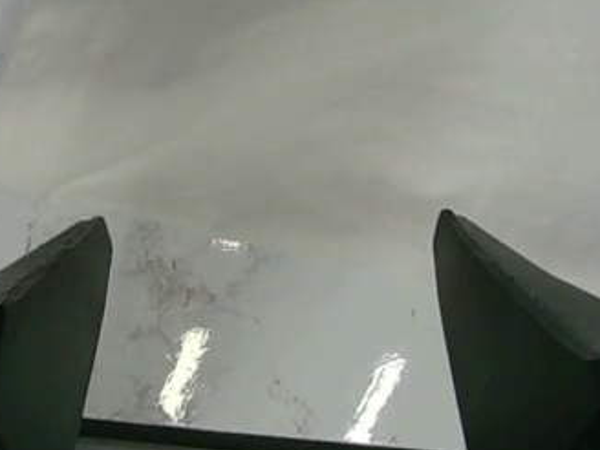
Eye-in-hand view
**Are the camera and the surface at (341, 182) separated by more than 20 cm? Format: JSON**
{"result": true}

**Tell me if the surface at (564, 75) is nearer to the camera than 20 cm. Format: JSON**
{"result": false}

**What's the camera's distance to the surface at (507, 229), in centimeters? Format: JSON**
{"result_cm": 31.5}

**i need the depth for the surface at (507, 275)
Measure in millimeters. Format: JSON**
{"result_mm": 110}

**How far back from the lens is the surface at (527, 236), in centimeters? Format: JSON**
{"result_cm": 32.0}

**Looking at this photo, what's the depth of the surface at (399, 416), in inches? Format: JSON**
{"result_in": 14.3}

